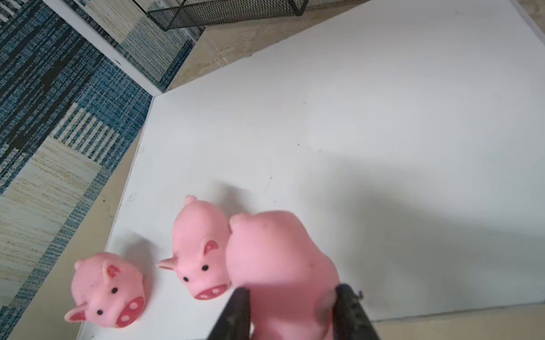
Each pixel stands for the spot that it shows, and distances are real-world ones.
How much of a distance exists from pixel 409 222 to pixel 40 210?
652mm

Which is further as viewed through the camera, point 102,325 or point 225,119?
point 225,119

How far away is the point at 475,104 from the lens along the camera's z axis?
14.2cm

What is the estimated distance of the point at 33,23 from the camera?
0.521m

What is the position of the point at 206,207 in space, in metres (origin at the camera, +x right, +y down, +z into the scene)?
(-0.035, 0.018, 0.172)

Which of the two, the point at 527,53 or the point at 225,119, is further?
the point at 225,119

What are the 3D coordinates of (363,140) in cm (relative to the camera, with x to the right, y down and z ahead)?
(5.0, -1.6, 16.6)

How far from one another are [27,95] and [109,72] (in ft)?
0.462

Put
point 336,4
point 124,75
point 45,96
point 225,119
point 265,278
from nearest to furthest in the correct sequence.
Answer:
point 265,278, point 225,119, point 336,4, point 45,96, point 124,75

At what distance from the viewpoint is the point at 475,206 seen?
4.94 inches

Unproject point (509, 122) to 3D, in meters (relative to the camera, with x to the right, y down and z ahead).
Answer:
(0.108, -0.020, 0.130)

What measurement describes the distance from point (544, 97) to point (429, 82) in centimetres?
5.1

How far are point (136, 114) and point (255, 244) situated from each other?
26.48 inches

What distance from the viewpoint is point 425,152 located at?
0.477ft

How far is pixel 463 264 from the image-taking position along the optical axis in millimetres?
120

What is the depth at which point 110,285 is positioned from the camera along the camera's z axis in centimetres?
18.0

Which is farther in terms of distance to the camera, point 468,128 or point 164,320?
point 164,320

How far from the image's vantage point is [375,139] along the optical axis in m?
0.162

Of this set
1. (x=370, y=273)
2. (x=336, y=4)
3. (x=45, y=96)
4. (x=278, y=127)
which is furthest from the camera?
(x=45, y=96)

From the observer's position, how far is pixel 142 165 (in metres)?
0.260

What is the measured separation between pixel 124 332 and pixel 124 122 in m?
0.563

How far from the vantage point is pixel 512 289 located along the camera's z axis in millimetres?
110

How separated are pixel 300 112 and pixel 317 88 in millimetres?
20
